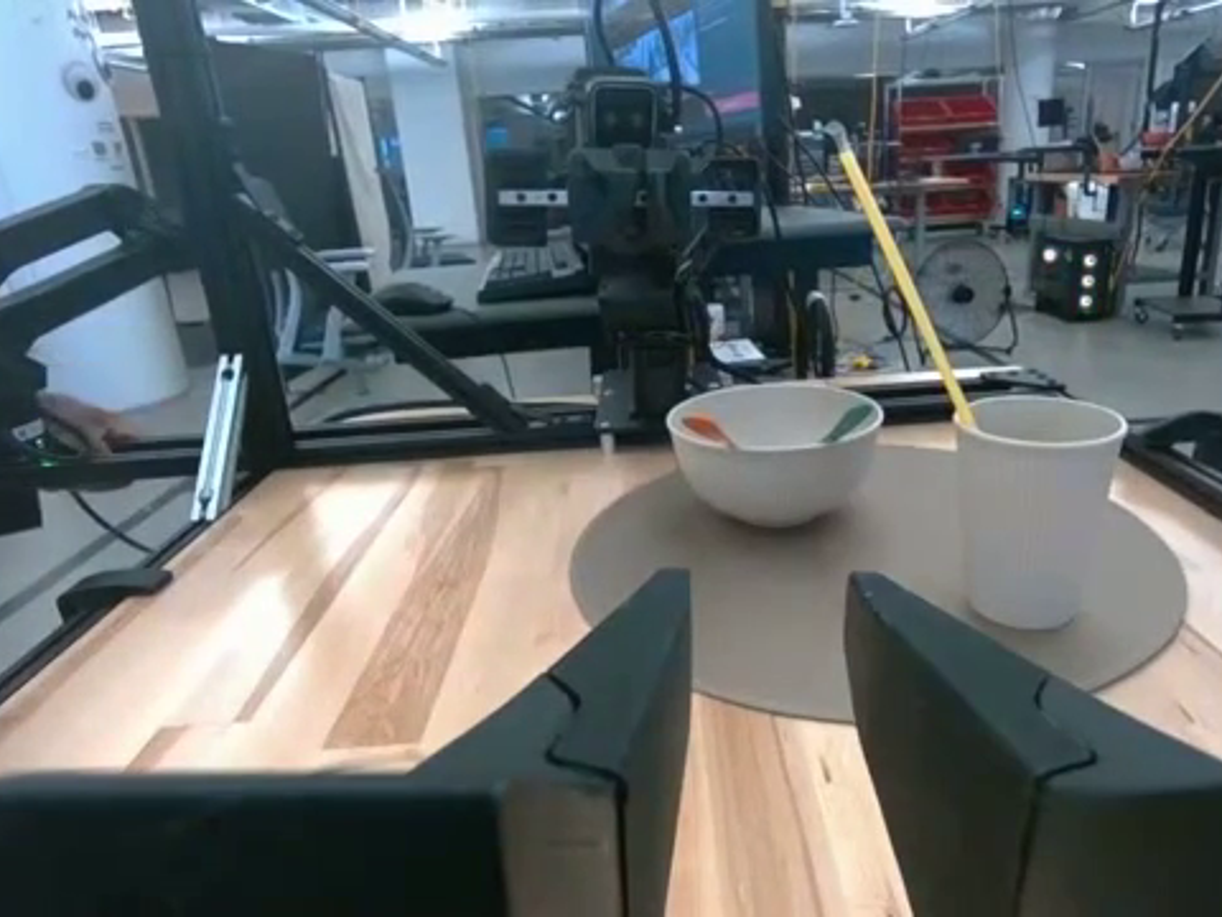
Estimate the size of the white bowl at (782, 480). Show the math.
True size ≈ 12.9 cm
Endpoints: (675, 454), (871, 454)
Size in the image = 871 - 675 = 196 px
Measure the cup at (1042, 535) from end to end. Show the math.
True size ≈ 12.4 cm
Endpoints: (1042, 398), (1042, 627)
Size in the image = 627 - 398 = 229 px
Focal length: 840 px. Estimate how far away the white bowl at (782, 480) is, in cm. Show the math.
Depth = focal length · true size / size in the image = 840 · 12.9 / 196 = 55.3 cm
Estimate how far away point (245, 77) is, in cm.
317.2
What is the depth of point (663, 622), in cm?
8.9
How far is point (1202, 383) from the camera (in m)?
4.108
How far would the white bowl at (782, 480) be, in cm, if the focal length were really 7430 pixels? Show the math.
Depth = focal length · true size / size in the image = 7430 · 12.9 / 196 = 489.0 cm
